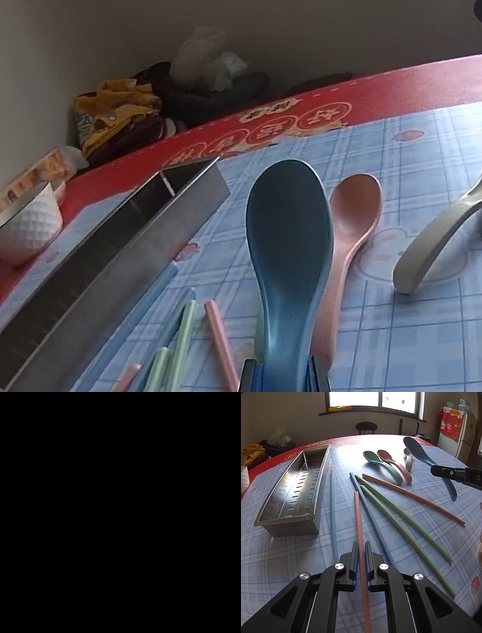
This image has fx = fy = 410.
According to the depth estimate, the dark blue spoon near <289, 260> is 13cm from the camera.
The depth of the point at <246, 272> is 27cm.
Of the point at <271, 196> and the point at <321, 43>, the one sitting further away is the point at <321, 43>.
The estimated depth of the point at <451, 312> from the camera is 17cm.
